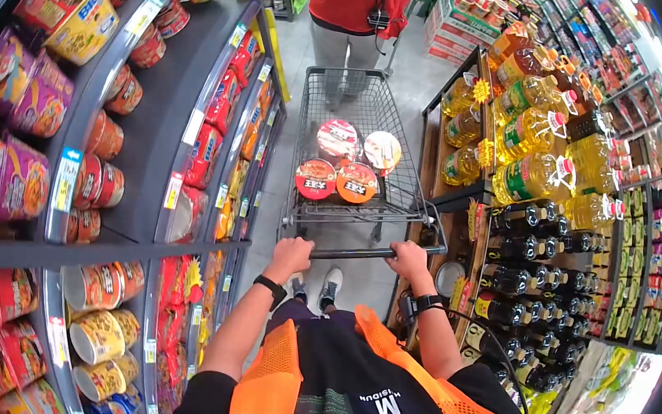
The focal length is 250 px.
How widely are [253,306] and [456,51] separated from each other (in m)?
2.178

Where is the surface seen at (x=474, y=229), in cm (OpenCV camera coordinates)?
(53.6, 8.4, 82.7)

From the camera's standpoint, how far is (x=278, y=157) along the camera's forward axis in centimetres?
159.1

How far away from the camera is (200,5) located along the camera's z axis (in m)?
0.592

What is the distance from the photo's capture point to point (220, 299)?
109.6cm

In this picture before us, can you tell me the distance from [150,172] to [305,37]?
168.7 centimetres

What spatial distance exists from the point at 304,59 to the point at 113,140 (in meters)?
1.611

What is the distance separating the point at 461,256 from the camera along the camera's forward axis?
1072 millimetres

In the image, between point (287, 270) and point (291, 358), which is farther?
point (287, 270)

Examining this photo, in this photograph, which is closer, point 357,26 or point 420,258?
point 420,258

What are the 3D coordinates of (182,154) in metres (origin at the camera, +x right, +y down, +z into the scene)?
(-0.373, -0.132, 0.546)

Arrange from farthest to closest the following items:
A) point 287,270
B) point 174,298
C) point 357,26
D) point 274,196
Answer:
point 274,196 > point 357,26 > point 174,298 > point 287,270

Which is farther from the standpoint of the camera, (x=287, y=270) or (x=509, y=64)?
(x=509, y=64)

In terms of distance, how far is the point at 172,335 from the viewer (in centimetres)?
66.8

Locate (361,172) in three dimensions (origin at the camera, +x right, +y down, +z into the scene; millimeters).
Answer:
(108, -122, 882)

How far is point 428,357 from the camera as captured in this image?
45.3cm

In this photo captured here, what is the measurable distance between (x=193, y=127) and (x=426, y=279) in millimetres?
704

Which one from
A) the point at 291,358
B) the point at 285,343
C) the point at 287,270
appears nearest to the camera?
the point at 291,358

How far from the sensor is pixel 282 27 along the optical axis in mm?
1759

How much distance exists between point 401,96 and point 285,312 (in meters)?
1.636

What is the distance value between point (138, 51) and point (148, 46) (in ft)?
0.116

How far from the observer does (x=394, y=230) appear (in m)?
1.594

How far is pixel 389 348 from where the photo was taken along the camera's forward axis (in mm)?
452
